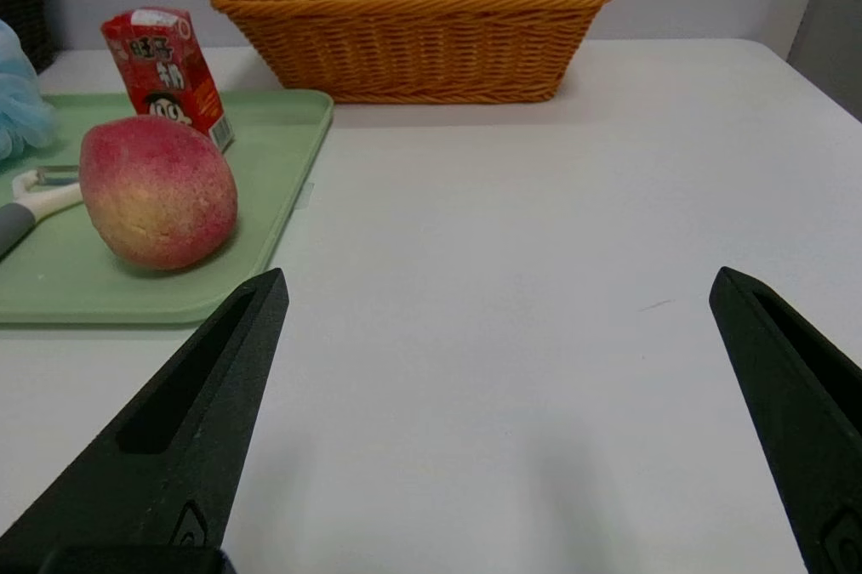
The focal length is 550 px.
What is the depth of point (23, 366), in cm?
24.6
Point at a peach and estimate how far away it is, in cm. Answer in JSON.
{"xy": [156, 177], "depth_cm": 25.4}
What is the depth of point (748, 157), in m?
0.371
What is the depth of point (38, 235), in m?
0.321
